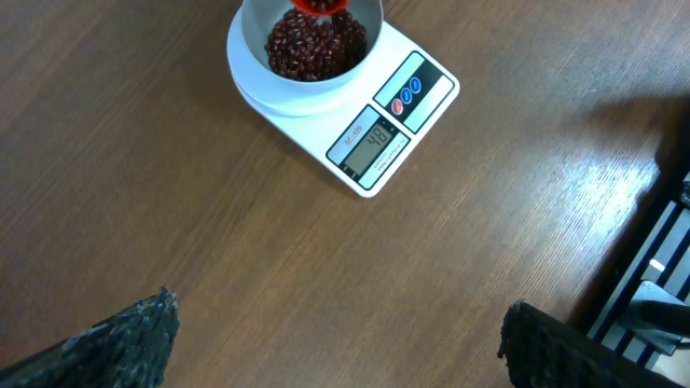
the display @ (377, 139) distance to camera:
342 millimeters
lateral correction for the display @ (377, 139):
right
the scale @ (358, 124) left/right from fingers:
right: 13 millimeters
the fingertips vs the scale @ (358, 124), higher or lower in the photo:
lower
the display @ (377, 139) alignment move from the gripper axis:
right: 32 millimeters, down: 30 millimeters
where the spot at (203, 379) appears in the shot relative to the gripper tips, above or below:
below
